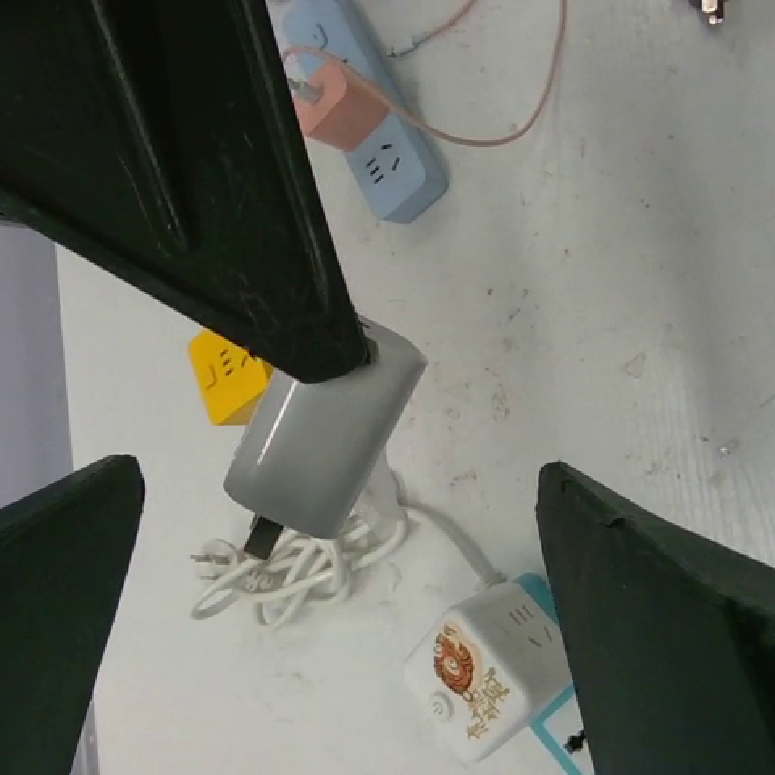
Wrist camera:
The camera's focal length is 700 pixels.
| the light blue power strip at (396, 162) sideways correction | 0.023 metres right |
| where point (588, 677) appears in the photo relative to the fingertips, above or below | below |
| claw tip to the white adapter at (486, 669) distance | 0.204 metres |
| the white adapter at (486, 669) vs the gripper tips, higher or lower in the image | lower |
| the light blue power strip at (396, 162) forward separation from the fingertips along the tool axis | 0.292 metres |
